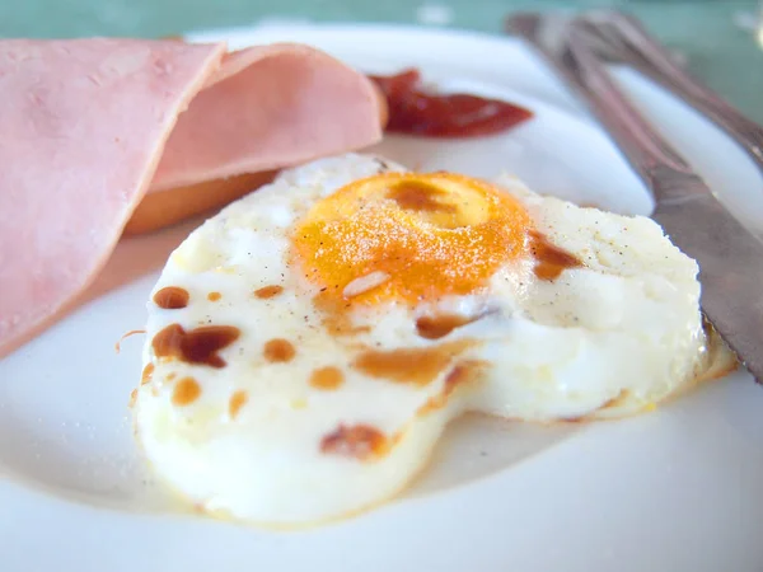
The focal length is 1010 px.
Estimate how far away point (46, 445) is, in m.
0.15
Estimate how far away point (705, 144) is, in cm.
21.5
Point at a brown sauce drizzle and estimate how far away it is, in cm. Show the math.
Location: (408, 362)
Opposite edges: (352, 366), (472, 342)
Apparent size = √((472 - 352)² + (366 - 342)²) = 122 px
Physical size ≈ 1.8 cm
Distance = focal length · physical size / apparent size = 1010 · 1.8 / 122 = 14.9 cm
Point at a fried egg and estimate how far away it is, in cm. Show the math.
Location: (393, 332)
Opposite edges: (134, 393), (693, 271)
Apparent size = √((693 - 134)² + (393 - 271)²) = 572 px
Physical size ≈ 8.6 cm
Distance = focal length · physical size / apparent size = 1010 · 8.6 / 572 = 15.2 cm
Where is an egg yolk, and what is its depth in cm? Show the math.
Location: (410, 237)
Opposite edges: (293, 249), (529, 224)
Apparent size = √((529 - 293)² + (249 - 224)²) = 237 px
Physical size ≈ 3.8 cm
Distance = focal length · physical size / apparent size = 1010 · 3.8 / 237 = 16.2 cm
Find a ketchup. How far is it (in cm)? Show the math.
Location: (443, 109)
Opposite edges: (369, 76), (532, 116)
Apparent size = √((532 - 369)² + (116 - 76)²) = 168 px
Physical size ≈ 3.8 cm
Distance = focal length · physical size / apparent size = 1010 · 3.8 / 168 = 22.8 cm
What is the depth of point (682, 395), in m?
0.15
